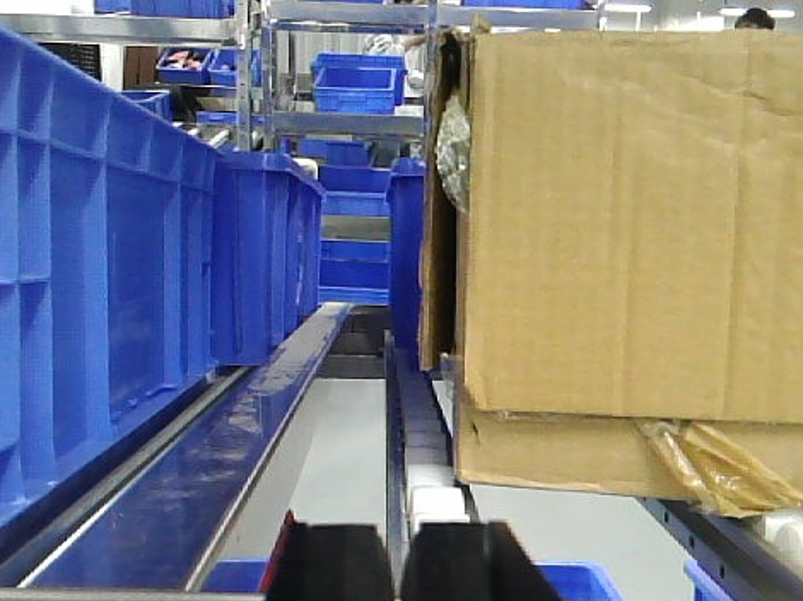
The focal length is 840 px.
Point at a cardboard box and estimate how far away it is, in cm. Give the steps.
Position in the image: (694, 241)
Edge pixels: (681, 35), (681, 497)
Size in pixels = 497 - 35 = 462 px
Real size: about 18.5 cm
Depth = focal length * real size / size in pixels = 840 * 18.5 / 462 = 33.6 cm
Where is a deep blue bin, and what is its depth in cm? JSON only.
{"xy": [405, 185], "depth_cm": 65.5}
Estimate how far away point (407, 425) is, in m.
0.48
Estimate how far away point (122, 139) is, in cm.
38.1
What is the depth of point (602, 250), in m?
0.34
